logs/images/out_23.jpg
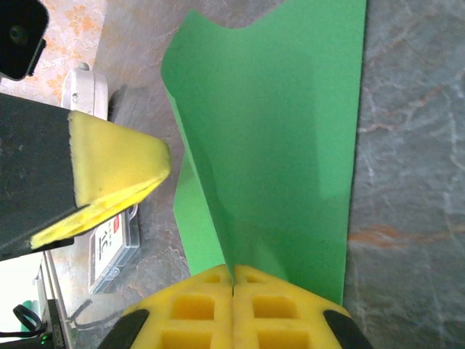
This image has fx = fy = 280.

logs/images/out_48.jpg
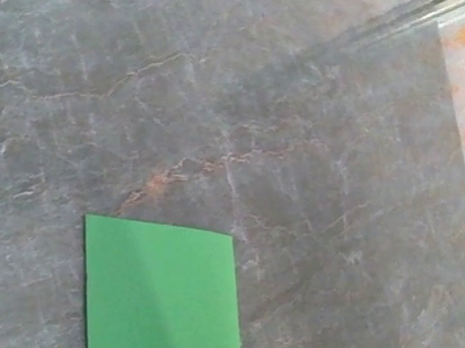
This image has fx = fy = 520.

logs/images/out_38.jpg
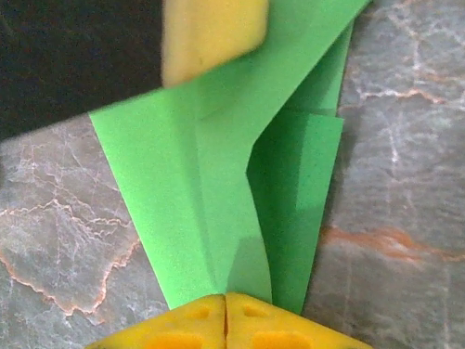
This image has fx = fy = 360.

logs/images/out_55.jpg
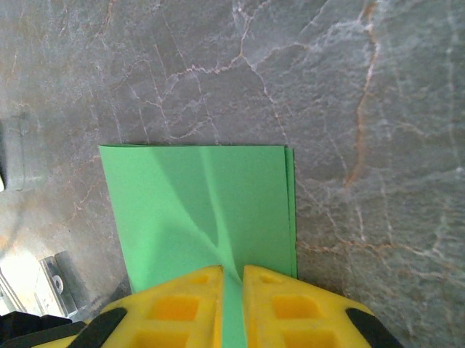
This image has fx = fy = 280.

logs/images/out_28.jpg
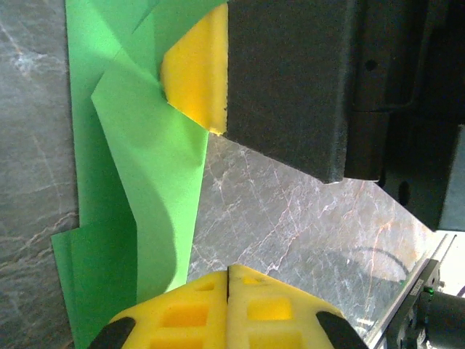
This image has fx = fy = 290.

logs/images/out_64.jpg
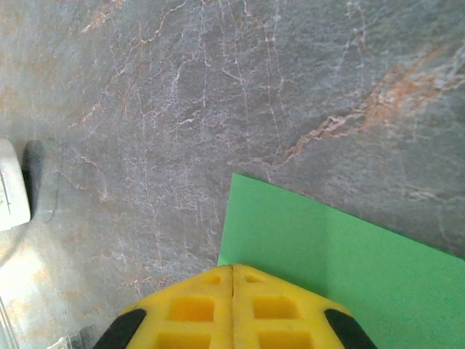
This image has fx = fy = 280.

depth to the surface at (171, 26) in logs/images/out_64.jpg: 11 cm.
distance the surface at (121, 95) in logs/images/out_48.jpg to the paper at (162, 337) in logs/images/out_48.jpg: 12 cm.
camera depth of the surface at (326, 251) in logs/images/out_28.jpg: 20 cm.
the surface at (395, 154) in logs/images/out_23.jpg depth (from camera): 8 cm.
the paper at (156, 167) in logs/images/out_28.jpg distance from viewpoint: 10 cm.
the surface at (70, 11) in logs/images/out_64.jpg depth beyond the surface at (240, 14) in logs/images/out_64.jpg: 10 cm.
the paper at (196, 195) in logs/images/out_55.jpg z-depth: 10 cm.
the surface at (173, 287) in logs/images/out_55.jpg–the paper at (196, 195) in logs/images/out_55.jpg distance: 3 cm.
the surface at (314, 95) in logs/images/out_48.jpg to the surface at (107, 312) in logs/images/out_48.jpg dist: 27 cm.
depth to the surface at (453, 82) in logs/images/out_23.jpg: 7 cm.
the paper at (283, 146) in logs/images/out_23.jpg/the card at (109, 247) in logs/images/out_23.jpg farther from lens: The card.
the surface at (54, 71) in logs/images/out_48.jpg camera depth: 22 cm.
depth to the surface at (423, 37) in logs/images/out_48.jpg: 70 cm.
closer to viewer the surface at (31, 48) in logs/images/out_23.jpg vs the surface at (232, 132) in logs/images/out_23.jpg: The surface at (232, 132) in logs/images/out_23.jpg.
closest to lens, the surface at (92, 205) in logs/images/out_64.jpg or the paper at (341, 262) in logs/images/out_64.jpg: The paper at (341, 262) in logs/images/out_64.jpg.
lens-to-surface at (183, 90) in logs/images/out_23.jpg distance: 14 cm.
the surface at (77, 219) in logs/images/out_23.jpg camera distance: 11 cm.
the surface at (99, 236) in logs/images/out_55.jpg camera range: 17 cm.
